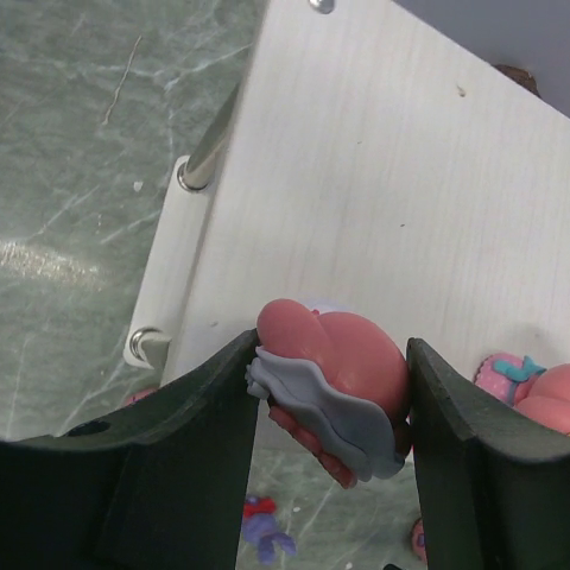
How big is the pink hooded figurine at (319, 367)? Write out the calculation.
Actual span ≈ 5.3 cm
Opposite edges: (261, 312), (407, 451)
Span in pixels = √((407 − 261)² + (451 − 312)²) = 202 px
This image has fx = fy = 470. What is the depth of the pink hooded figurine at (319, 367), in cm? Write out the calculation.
Depth = focal length × actual span ÷ span in pixels = 470 × 5.3 ÷ 202 = 12.3 cm
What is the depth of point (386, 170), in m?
0.20
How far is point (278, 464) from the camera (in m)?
0.53
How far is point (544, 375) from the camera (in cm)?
19.4
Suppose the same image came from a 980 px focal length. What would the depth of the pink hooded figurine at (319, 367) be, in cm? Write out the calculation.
Depth = focal length × actual span ÷ span in pixels = 980 × 5.3 ÷ 202 = 25.7 cm
